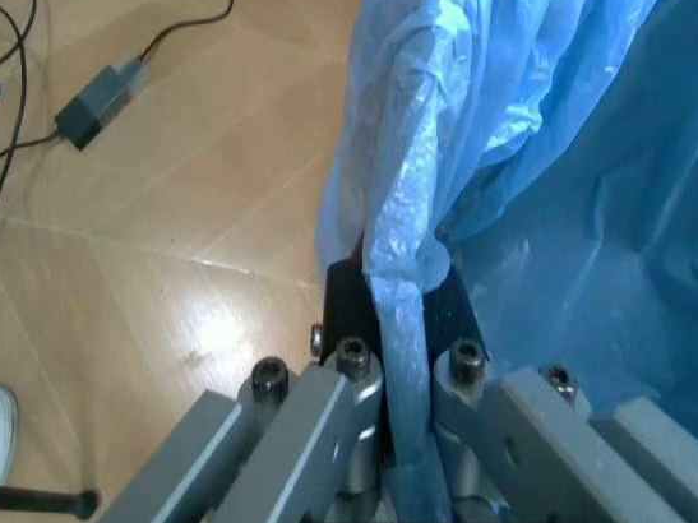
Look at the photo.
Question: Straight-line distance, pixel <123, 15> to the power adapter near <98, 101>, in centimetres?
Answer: 16.2 cm.

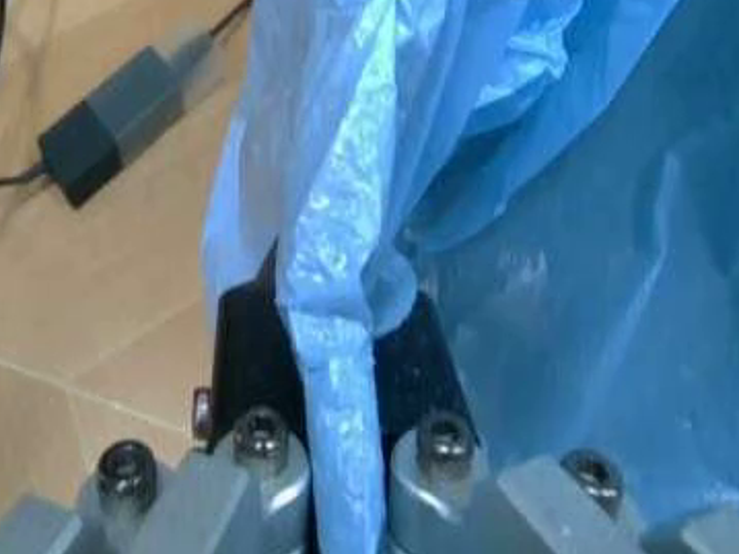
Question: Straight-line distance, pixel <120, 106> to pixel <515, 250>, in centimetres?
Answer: 43.3 cm.

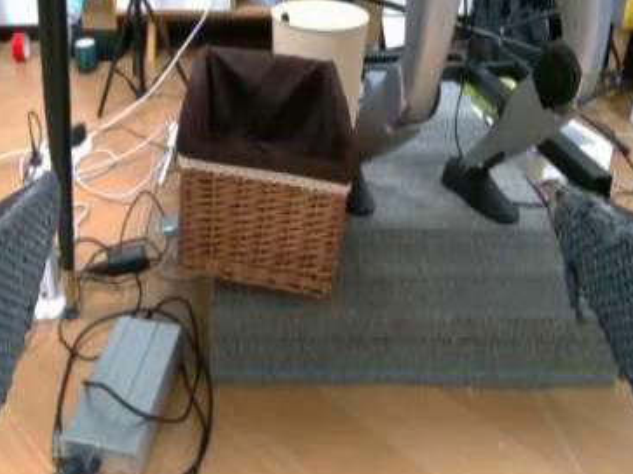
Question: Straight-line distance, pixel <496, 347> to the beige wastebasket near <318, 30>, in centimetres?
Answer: 63.6 cm.

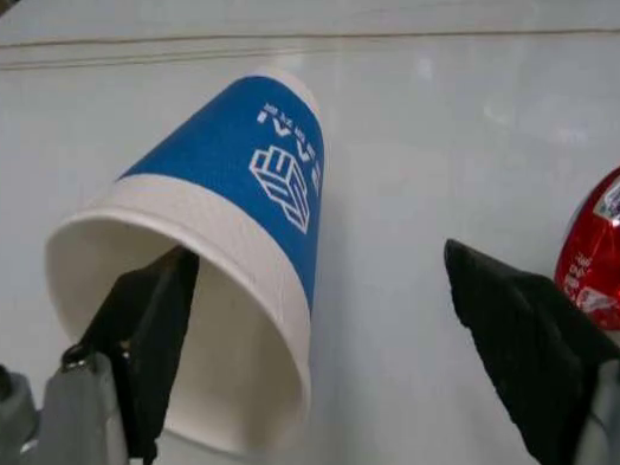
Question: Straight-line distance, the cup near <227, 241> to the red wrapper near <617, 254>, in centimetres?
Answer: 14.1 cm.

